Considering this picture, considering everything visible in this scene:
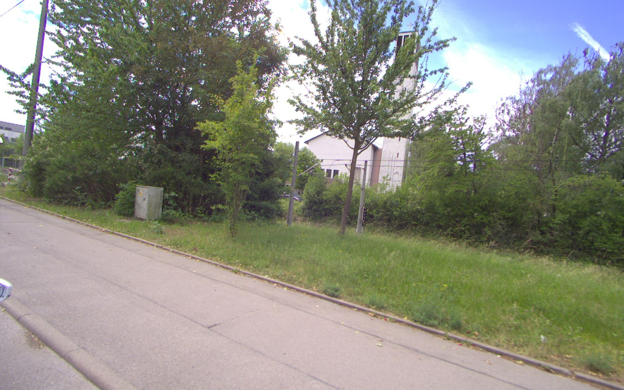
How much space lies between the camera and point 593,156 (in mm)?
29832

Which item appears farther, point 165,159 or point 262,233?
point 165,159

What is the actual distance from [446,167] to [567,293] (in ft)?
78.2

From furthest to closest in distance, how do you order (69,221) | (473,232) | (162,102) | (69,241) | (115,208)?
(473,232) > (162,102) > (115,208) > (69,221) > (69,241)

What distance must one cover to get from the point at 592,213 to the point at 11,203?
3206cm

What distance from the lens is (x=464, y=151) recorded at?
85.4 ft

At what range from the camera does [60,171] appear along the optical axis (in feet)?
38.2

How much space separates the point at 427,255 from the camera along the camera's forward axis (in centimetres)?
826

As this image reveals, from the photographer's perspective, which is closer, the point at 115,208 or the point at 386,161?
the point at 115,208

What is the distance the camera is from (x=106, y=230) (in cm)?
805

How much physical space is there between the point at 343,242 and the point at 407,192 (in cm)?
2487

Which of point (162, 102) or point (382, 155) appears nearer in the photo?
point (162, 102)

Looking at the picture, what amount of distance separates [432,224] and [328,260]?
24581 millimetres

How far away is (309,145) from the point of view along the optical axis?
231 feet

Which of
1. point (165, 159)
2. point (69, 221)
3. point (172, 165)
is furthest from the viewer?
point (172, 165)

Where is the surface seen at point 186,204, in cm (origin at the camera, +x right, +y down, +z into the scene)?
(-488, 2, 1232)

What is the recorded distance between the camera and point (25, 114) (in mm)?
13066

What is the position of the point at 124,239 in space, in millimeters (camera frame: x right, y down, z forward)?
(-4379, 798, 7436)

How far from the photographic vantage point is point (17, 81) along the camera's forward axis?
38.8 feet

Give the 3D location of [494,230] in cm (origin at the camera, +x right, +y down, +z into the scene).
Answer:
(1460, 209, 2590)

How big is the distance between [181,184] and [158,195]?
7.10ft

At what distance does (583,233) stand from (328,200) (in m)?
22.6

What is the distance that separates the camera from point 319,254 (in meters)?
7.05
